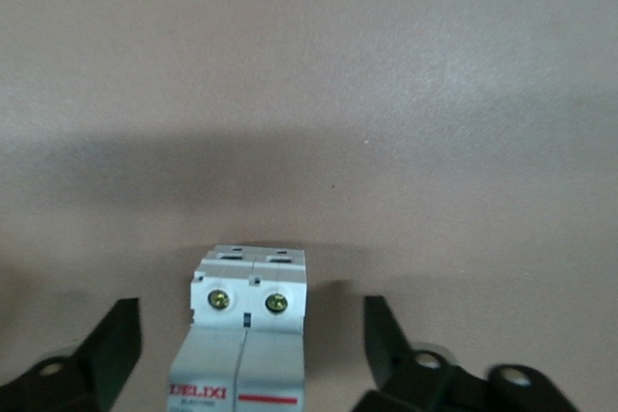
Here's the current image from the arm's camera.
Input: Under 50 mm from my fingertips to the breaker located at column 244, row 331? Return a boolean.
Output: True
